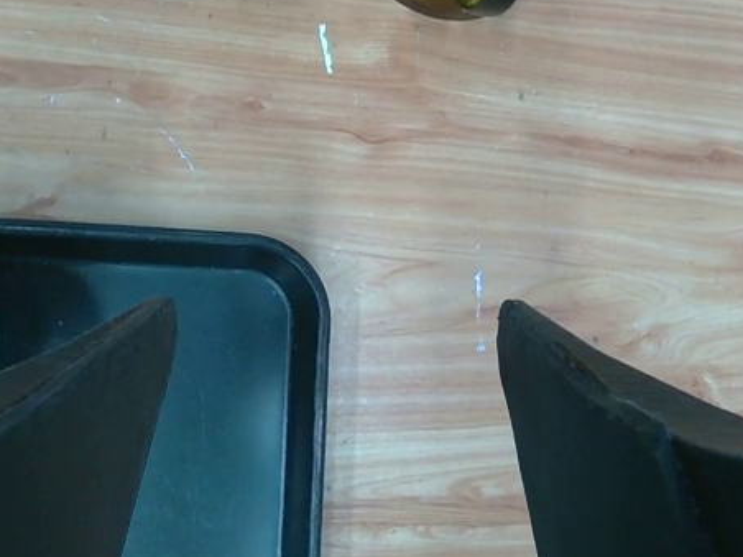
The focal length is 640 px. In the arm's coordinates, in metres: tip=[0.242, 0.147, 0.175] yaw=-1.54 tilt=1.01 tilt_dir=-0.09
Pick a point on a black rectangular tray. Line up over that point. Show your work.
Black rectangular tray: pixel (222, 546)
Going straight down, the gripper lands at: (282, 319)
Offset right in the image ≈ -0.025 m
Offset up in the image ≈ -0.102 m
Image right, in the arm's axes = (cos(yaw), sin(yaw)) = (cos(-1.54), sin(-1.54)) = (0.031, -1.000)
Image up, in the arm's axes = (-sin(yaw), cos(yaw)) = (1.000, 0.031)
Move = offset right * image right + offset up * image up = -0.025 * (0.031, -1.000) + (-0.102) * (1.000, 0.031) = (-0.103, 0.022) m
Target = tip + move = (0.242, 0.147) + (-0.103, 0.022) = (0.139, 0.169) m
Length of the move = sqrt((-0.103)^2 + 0.022^2) = 0.105 m
Lined up before the move (within 0.02 m)? 0.105 >= 0.02, so no
